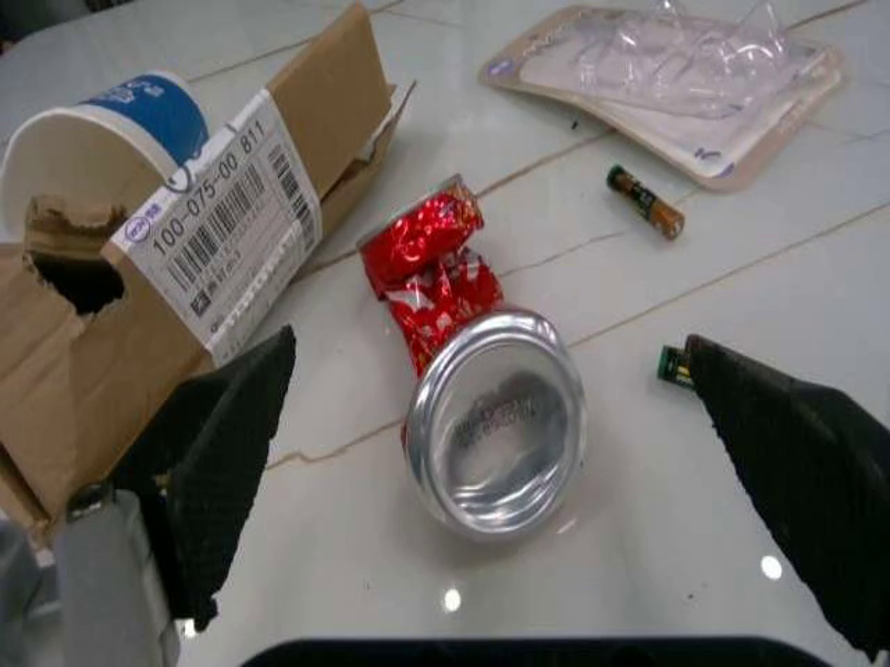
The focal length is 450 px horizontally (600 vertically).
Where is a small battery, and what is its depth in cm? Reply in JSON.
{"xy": [643, 202], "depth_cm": 20.8}
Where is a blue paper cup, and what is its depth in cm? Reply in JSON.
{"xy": [118, 131], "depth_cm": 22.1}
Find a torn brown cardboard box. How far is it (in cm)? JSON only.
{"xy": [182, 264], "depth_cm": 17.3}
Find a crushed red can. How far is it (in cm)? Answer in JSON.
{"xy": [473, 368], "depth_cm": 13.1}
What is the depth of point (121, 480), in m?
0.071
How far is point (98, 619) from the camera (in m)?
0.056
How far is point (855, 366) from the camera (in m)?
0.155
